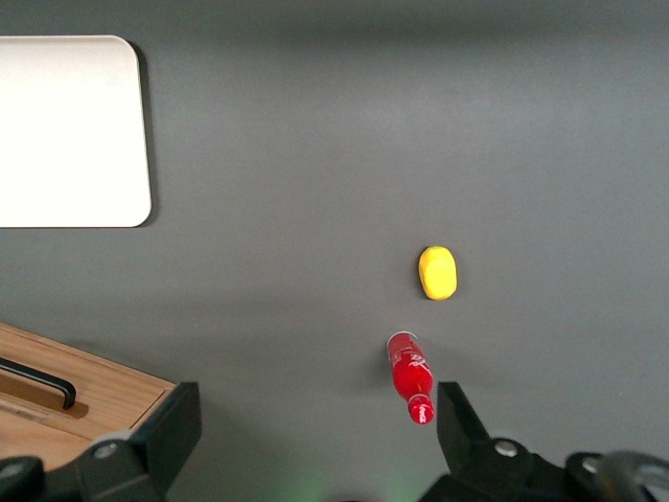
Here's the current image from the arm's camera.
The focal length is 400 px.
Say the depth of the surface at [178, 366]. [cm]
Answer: 65.2
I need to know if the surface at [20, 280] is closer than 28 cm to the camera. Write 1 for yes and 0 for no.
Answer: 0
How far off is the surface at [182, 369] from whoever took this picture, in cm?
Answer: 65.3
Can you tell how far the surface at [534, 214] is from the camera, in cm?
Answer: 59.7
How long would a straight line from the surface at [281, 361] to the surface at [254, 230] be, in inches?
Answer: 8.5
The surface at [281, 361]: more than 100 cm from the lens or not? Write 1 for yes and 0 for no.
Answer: 0
